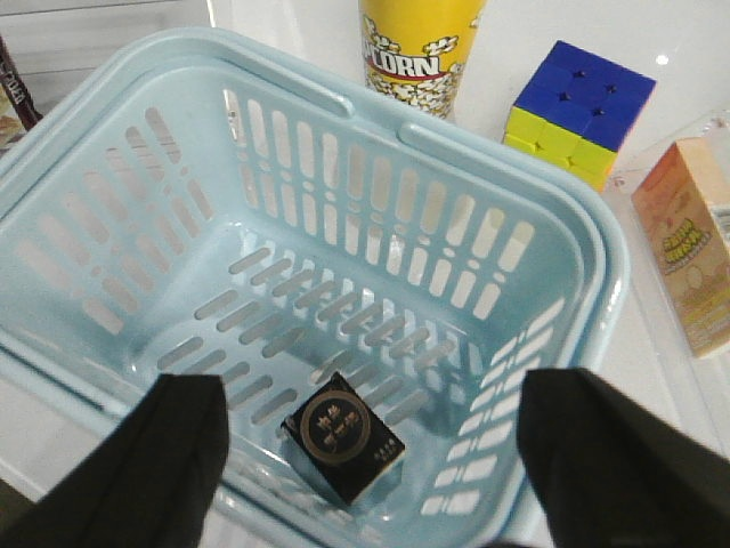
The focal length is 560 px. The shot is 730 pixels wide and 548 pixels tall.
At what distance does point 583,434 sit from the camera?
0.301 ft

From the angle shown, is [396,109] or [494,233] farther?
[494,233]

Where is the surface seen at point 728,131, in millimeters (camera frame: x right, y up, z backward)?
(283, 99, -437)

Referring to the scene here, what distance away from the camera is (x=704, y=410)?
1.409ft

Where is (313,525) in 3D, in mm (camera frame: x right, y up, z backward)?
(-19, -104, -223)

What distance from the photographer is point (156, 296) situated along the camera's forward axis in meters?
0.439

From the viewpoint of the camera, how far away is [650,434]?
0.274 feet

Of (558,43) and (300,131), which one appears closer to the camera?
(300,131)

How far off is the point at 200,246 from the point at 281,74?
186 mm

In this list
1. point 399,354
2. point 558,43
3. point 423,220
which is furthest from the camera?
point 558,43

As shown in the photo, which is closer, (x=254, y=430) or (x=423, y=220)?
(x=423, y=220)

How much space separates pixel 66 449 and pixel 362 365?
222 millimetres

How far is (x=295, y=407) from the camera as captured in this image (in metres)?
0.417

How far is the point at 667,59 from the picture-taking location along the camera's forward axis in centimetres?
59.0

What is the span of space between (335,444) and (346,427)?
0.043 feet

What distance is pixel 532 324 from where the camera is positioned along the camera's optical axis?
0.343 metres

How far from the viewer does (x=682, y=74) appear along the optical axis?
58.2 cm

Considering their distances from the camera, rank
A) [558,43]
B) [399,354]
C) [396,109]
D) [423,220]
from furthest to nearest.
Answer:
1. [558,43]
2. [399,354]
3. [423,220]
4. [396,109]

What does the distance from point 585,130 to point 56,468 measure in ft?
1.516

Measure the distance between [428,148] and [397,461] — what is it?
0.221 meters

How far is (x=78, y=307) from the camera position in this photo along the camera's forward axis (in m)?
0.365

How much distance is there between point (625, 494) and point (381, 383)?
35.3 centimetres

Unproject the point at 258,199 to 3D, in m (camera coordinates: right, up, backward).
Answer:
(-0.084, 0.050, -0.458)
